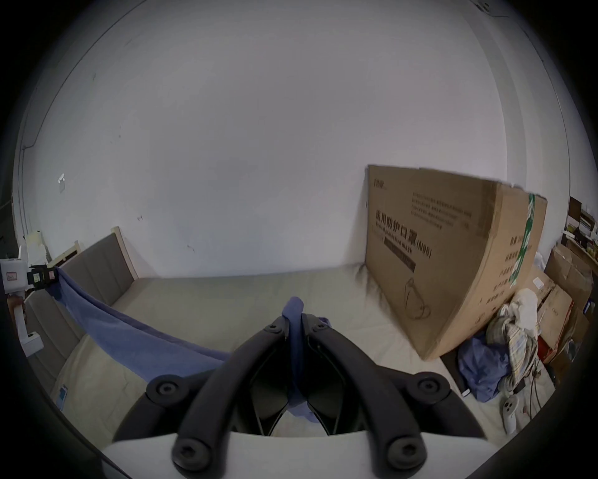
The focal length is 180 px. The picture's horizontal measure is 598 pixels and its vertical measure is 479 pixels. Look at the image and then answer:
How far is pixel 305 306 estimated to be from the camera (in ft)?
2.098

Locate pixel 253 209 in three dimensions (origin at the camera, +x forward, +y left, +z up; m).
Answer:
(0.785, 0.209, 0.140)

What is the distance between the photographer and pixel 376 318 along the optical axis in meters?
0.545

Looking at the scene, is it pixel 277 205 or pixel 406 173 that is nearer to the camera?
pixel 406 173

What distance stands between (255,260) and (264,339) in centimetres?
83.6

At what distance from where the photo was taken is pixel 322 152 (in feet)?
2.285

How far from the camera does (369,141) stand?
676 millimetres

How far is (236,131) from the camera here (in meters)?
0.644

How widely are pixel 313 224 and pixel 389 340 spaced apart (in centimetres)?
57.9

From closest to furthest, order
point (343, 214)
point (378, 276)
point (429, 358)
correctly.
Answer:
point (429, 358) → point (378, 276) → point (343, 214)

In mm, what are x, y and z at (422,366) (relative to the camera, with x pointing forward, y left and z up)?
(332, -347, -355)

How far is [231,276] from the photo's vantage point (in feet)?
2.871

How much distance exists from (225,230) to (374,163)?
0.772m

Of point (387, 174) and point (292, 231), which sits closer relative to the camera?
point (387, 174)

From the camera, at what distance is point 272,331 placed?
8.4 cm

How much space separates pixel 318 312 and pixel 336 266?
1.123 feet

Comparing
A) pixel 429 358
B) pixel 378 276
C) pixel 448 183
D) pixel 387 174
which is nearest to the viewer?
pixel 448 183

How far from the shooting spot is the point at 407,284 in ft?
1.604

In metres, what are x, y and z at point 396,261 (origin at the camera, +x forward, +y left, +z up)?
(0.564, -0.342, -0.074)

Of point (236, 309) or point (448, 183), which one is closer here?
point (448, 183)

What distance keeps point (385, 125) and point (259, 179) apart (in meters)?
0.632

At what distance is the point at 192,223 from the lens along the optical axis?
794mm

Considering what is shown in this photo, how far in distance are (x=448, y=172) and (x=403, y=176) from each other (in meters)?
0.195
